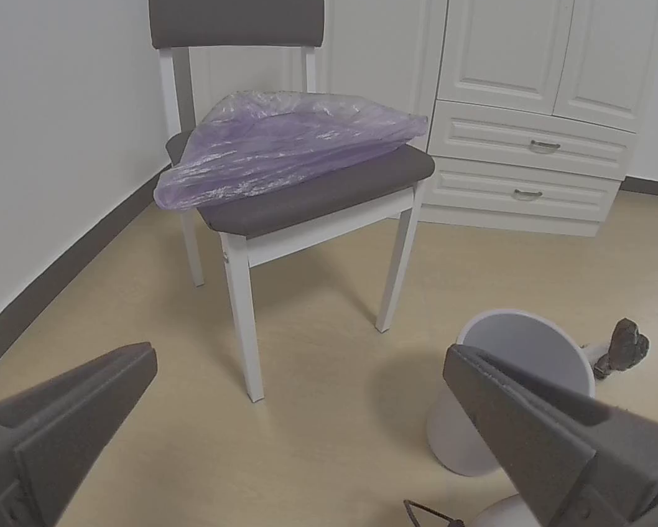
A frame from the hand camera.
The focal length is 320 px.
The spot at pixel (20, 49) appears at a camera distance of 44 cm.
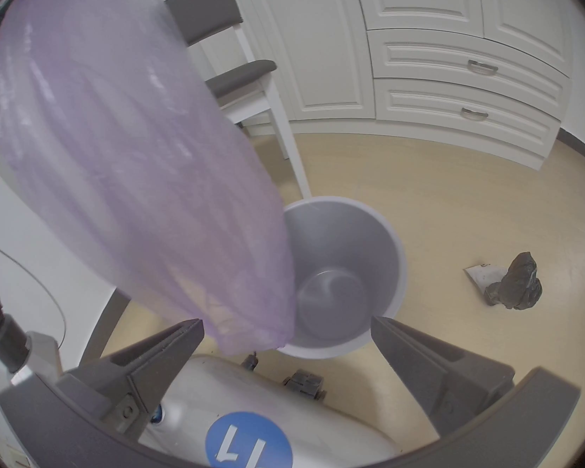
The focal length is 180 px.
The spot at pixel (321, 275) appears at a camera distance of 45 cm.
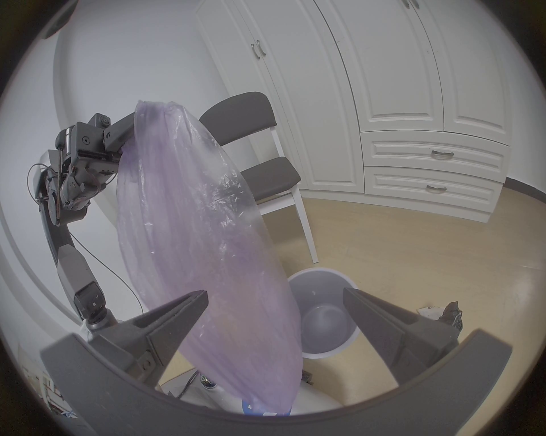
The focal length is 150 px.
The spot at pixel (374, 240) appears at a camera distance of 63 cm.
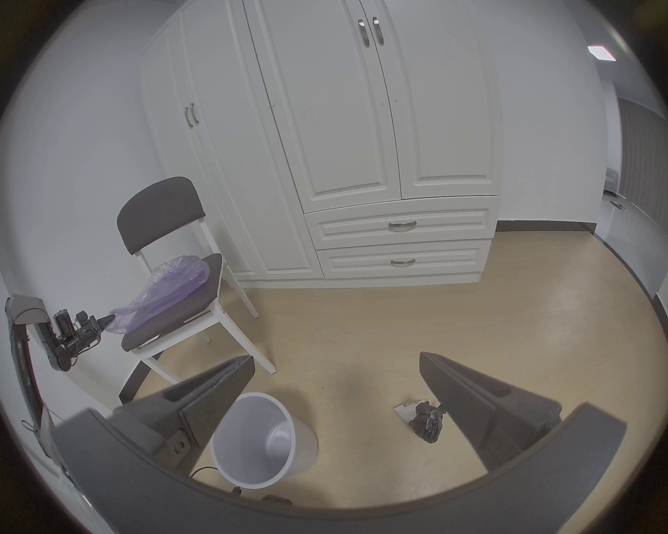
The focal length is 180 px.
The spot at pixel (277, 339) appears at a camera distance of 79 cm.
